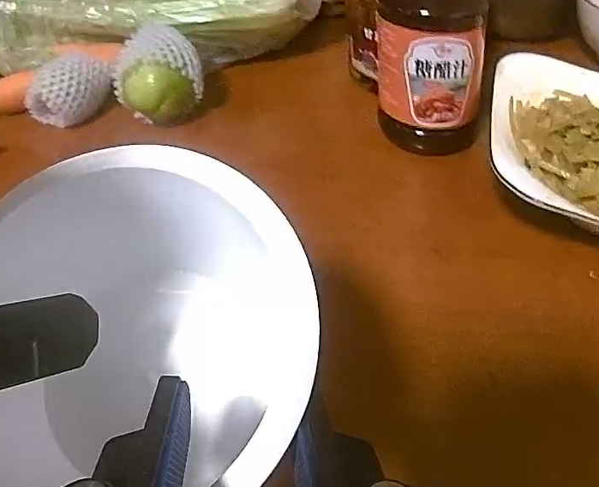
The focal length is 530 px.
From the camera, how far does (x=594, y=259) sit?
24.0 centimetres

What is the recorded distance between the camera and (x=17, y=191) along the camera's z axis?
0.453 ft

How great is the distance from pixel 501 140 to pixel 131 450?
0.240 metres

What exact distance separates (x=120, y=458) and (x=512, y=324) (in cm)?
18.3

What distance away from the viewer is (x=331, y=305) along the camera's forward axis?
23.4 cm

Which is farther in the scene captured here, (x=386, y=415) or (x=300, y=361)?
(x=386, y=415)

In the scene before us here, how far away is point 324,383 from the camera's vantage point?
0.207 meters

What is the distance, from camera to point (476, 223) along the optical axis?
26.3 cm

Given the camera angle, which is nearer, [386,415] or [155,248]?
[155,248]

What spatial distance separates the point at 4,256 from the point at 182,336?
0.059 m

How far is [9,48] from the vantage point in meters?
0.393

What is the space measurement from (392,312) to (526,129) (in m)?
0.148

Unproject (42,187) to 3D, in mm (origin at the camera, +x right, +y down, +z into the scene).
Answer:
(-73, -17, 138)

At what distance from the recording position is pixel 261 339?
14.7 cm

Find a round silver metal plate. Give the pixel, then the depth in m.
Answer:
(150,252), 0.158 m

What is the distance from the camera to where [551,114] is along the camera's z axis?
0.979 feet

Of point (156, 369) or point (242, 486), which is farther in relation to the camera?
point (156, 369)

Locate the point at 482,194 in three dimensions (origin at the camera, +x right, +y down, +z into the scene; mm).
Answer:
(101, -27, 278)
